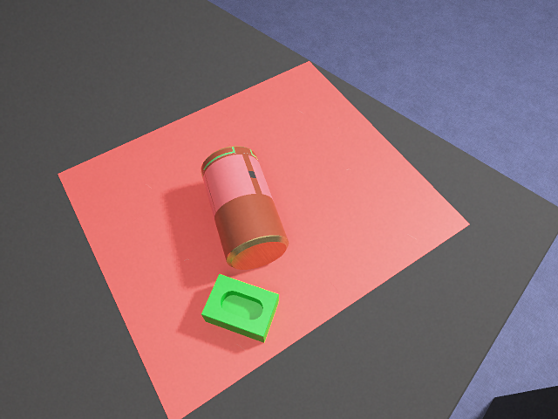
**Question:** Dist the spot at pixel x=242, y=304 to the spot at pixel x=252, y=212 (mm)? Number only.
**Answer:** 92

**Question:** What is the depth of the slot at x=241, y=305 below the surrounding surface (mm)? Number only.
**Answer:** 14

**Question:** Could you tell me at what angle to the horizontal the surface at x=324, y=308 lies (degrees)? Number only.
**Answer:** 0

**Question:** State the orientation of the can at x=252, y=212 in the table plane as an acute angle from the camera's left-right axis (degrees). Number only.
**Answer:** 72

